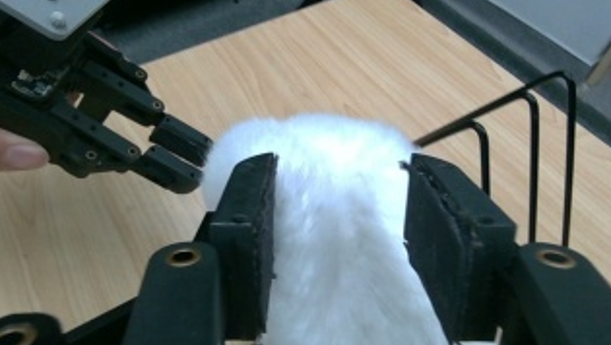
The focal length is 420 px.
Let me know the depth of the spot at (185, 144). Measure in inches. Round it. Approximately 10 in.
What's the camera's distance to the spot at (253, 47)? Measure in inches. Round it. Approximately 18 in.
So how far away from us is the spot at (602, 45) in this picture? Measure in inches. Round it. Approximately 47 in.
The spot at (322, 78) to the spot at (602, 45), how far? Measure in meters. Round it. Approximately 1.18 m.
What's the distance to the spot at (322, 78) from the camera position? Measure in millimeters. Approximately 436 mm.
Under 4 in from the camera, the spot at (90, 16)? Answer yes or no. No.
